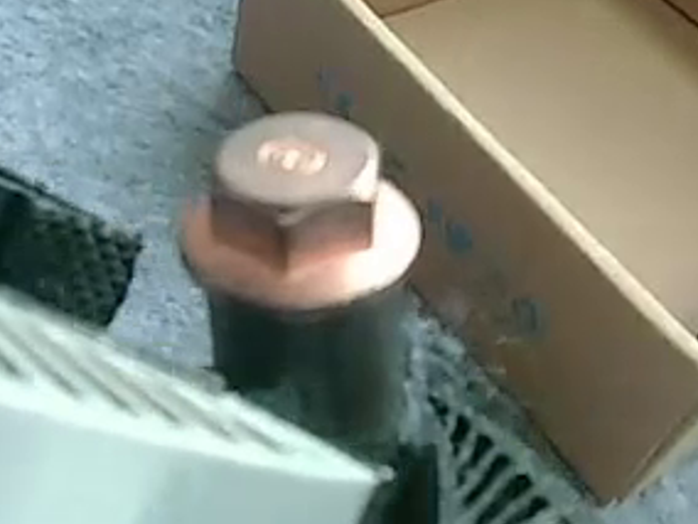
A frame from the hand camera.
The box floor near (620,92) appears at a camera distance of 321 millimeters.
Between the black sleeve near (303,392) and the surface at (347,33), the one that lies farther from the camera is the surface at (347,33).
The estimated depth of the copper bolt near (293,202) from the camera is 89 millimeters.
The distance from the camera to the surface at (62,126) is 275 millimeters.
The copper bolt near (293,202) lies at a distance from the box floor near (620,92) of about 251 millimeters.
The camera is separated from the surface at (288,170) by 91 millimeters.
